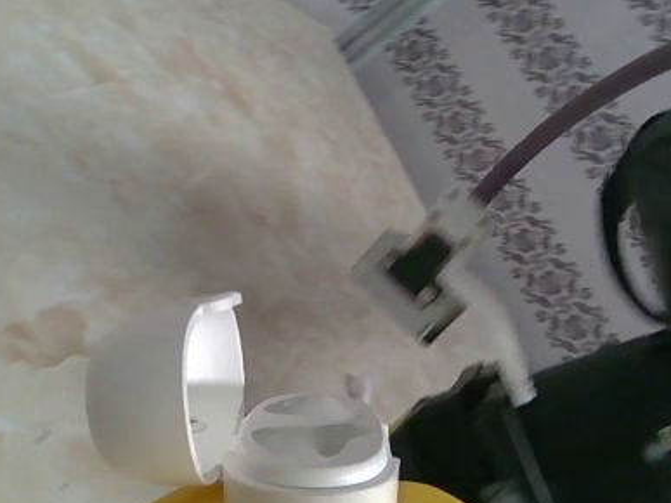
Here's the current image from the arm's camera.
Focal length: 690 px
Q1. How much farther off is the spot at <70, 137> than the charging case at pixel <299, 467>?
A1. 280 millimetres.

Q2. Check if the spot at <449, 316> is closer to camera than the spot at <236, 484>.
A2. No.

Q3. If I drew a straight line from the charging case at pixel <299, 467> to the spot at <576, 127>, how long would it be?
A3. 824 millimetres.

Q4. the depth at the spot at <146, 70>?
A4. 458 millimetres.

